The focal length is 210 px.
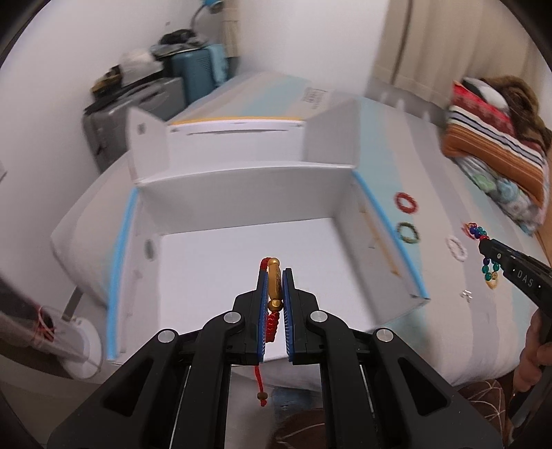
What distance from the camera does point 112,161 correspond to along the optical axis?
0.634 m

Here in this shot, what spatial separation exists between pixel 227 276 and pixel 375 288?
0.228 metres

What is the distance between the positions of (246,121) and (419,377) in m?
0.531

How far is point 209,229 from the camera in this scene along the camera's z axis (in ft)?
1.178

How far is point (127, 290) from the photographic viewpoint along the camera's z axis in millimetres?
188

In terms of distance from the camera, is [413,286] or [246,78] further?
[246,78]

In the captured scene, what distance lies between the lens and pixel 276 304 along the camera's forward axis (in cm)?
10.7

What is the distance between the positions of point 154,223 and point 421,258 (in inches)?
20.08

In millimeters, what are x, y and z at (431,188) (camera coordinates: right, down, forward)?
(519, -130, 553)

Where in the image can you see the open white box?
(241, 193)

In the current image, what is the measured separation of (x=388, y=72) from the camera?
79.1 centimetres

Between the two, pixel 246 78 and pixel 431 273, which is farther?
pixel 246 78

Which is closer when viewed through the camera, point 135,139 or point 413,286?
point 413,286

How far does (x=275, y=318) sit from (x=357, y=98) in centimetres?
126.9

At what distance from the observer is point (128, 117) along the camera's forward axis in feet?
0.719

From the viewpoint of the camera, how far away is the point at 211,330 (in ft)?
0.219

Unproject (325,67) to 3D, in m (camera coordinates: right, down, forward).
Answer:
(0.302, -0.949, 0.973)

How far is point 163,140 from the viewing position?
0.396 metres
